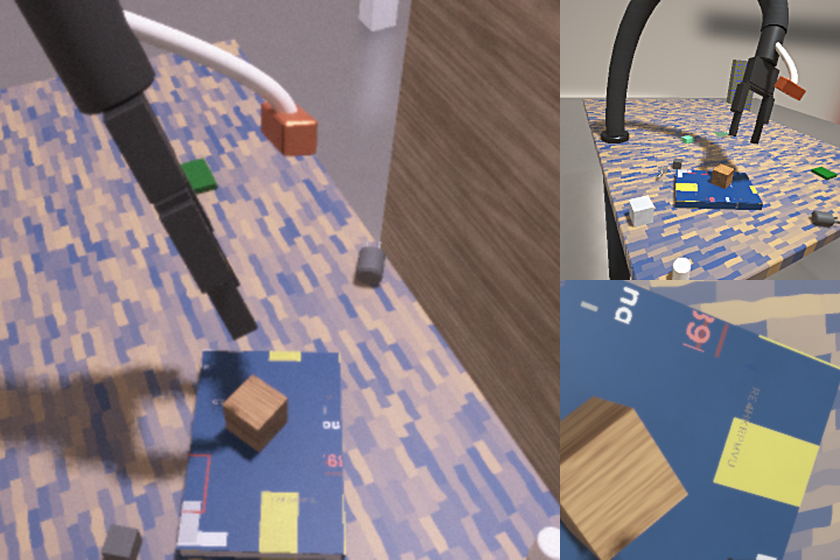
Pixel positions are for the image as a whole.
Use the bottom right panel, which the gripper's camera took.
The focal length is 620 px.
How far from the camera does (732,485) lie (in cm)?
27.3

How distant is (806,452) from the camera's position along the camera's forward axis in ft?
0.953

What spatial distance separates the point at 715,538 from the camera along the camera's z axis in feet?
0.894

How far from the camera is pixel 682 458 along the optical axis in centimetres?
25.9

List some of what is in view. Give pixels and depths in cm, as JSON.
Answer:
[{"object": "cube", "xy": [603, 475], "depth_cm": 20.1}]

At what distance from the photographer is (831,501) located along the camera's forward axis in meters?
0.326
